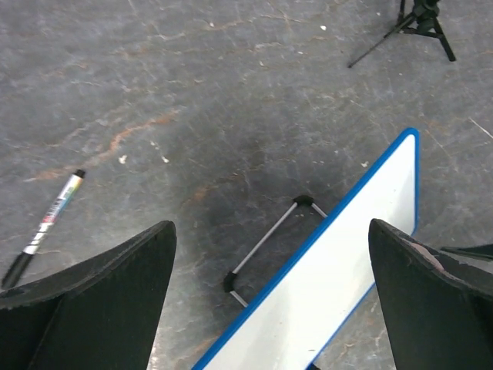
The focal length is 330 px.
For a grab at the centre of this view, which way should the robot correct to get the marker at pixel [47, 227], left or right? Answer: Left
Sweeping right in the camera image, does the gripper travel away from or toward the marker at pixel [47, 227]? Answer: Away from
